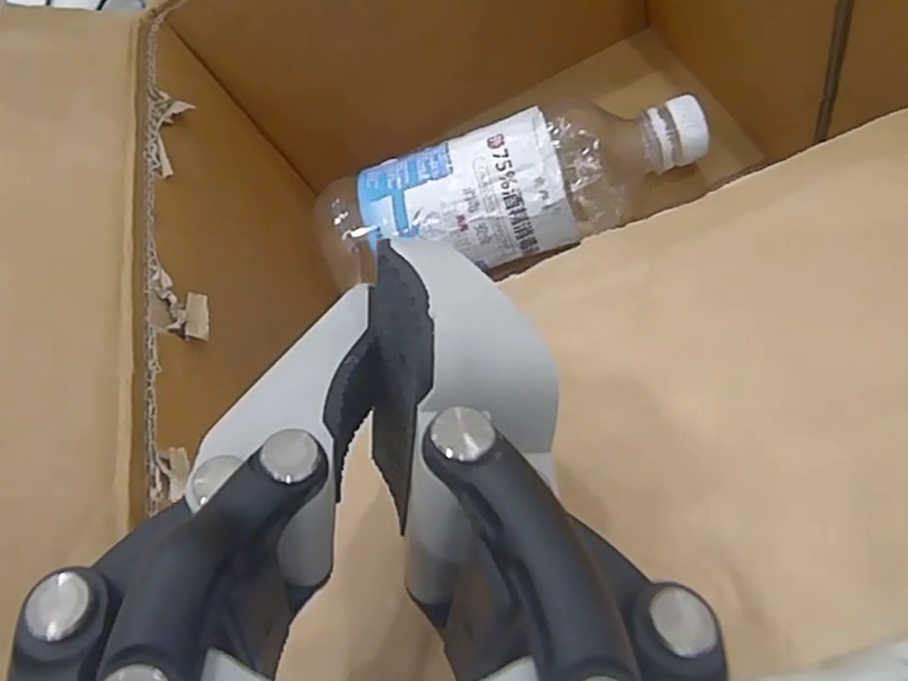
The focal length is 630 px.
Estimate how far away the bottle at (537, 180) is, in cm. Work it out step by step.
Actual span ≈ 18.4 cm
Edge pixels: (325, 260), (705, 118)
Span in the image = √((705 − 325)² + (260 − 118)²) = 406 px
Depth = focal length × actual span / span in the image = 630 × 18.4 / 406 = 28.6 cm
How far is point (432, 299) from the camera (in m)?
0.100
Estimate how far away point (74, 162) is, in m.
0.220
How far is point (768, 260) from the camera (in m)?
0.137
